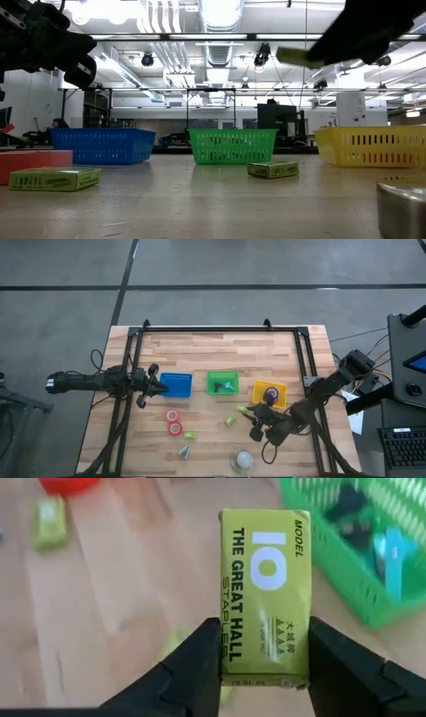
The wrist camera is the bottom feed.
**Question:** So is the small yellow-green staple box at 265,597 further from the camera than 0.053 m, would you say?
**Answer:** Yes

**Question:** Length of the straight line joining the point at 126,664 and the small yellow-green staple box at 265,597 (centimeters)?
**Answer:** I get 17.1 cm.

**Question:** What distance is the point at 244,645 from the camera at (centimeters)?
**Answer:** Close to 9.6 cm.

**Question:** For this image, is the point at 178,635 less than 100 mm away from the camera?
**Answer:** No

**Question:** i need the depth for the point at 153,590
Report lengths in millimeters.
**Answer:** 279 mm, roughly.

